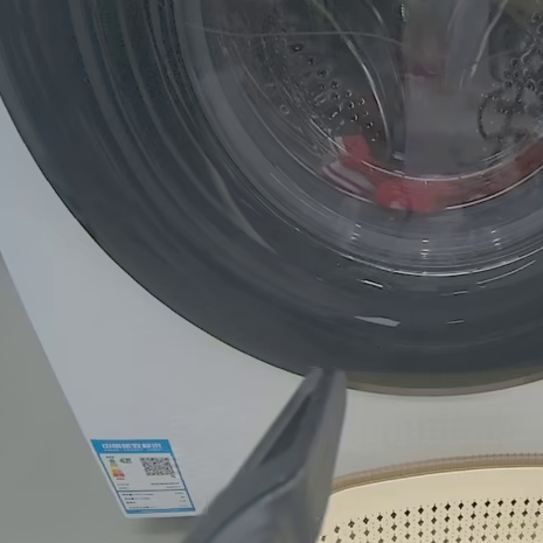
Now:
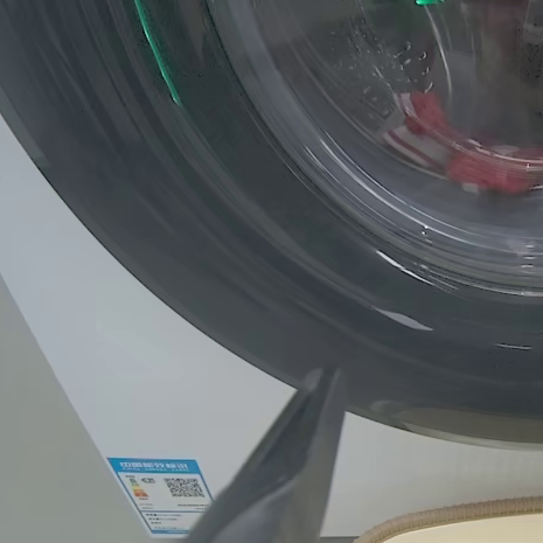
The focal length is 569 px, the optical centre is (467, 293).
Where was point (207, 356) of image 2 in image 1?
[183, 348]
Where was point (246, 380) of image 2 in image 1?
[221, 358]
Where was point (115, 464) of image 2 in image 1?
[97, 446]
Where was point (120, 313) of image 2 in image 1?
[112, 312]
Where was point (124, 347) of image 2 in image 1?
[114, 342]
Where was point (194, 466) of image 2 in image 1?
[166, 445]
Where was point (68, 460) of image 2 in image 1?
[47, 462]
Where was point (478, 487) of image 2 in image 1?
[413, 459]
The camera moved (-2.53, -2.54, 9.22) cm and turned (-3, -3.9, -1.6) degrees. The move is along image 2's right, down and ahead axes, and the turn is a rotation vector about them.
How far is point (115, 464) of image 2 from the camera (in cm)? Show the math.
In image 1: (97, 446)
Lens distortion: too large to triangulate
Estimated depth ≈ 40.2 cm
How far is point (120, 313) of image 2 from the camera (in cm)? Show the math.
In image 1: (112, 312)
Lens distortion: small
Corrected for the turn = (112, 312) rotated by (3, 3.9, 1.6) degrees = (164, 273)
Shift in x = 164 − 120 = 44 px
Pixels from centre = 164 − 467 = -303 px
Depth = (focal length × move right − pixels from centre × move ahead) ÷ shift = (569 × (-2.53) − (-303) × 9.22) ÷ 44 = (-1439.57 − (-2793.66)) ÷ 44 = 1354.09 ÷ 44 = 30.8 cm
